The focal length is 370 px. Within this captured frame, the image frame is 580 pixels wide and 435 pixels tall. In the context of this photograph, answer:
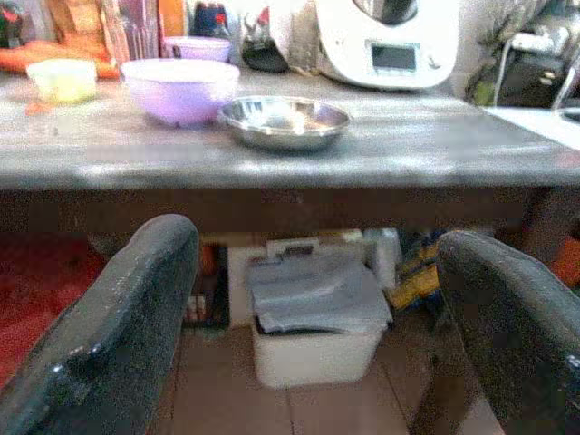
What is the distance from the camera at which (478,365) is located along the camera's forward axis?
0.081 m

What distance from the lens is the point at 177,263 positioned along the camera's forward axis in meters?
0.083

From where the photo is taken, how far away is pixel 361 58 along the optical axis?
721 mm

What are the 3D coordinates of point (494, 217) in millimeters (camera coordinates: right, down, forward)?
(256, 0, 463)

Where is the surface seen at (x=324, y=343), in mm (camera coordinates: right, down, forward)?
(76, 297, 864)

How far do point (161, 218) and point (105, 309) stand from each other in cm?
3.6

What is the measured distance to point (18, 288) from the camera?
55.1 cm

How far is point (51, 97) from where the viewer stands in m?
0.501

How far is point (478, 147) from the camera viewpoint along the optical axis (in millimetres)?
465

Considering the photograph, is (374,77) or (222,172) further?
(374,77)

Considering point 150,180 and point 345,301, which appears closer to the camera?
point 150,180

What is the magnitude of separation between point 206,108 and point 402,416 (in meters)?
0.860

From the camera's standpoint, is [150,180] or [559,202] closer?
[150,180]

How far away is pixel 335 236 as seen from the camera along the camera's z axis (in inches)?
40.55

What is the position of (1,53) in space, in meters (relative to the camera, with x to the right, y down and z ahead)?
(-0.508, -0.286, 0.639)

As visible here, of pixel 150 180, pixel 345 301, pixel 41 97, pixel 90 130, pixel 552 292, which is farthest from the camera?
pixel 345 301

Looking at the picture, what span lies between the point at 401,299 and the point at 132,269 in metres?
1.026

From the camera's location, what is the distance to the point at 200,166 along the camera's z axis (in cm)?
36.3

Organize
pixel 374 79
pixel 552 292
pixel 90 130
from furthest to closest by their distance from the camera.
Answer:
1. pixel 374 79
2. pixel 90 130
3. pixel 552 292

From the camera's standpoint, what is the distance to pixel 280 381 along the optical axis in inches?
37.03

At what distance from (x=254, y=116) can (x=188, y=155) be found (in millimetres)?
121

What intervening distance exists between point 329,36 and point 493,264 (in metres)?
0.740

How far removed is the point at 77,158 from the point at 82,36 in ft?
1.891
